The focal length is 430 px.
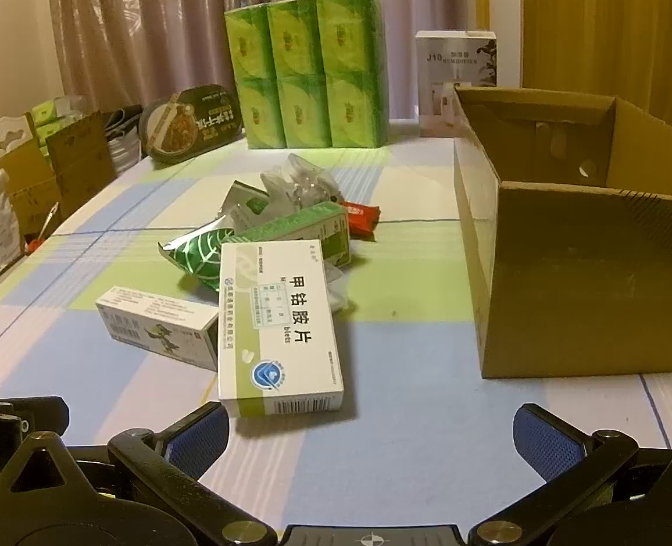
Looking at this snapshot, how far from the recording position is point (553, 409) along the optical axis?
0.748ft

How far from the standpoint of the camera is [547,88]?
2.434 feet

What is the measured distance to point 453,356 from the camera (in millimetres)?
280

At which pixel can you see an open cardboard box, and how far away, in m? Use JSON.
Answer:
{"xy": [611, 261], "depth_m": 0.195}

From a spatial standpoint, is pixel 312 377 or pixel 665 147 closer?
pixel 312 377

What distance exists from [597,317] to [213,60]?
1671mm

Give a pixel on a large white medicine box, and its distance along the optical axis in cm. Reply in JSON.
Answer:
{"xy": [280, 328], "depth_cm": 25.9}

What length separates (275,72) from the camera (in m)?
0.659

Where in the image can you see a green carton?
(309, 229)

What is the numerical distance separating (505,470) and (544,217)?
13.3cm

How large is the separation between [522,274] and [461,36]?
1.828 feet

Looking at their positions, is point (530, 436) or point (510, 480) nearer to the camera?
point (530, 436)

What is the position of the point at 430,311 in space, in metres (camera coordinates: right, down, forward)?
(0.072, 0.030, 0.326)

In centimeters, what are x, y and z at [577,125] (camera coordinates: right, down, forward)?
(28.7, -18.3, 44.6)

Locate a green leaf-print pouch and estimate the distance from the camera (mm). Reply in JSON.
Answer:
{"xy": [202, 252], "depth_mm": 382}

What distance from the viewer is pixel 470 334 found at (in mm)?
298

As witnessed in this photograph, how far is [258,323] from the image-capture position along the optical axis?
0.855 feet

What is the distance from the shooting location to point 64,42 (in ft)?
4.920

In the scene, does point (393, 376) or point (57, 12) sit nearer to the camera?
point (393, 376)

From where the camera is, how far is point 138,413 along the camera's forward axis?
266 millimetres

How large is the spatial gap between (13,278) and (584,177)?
0.773 meters
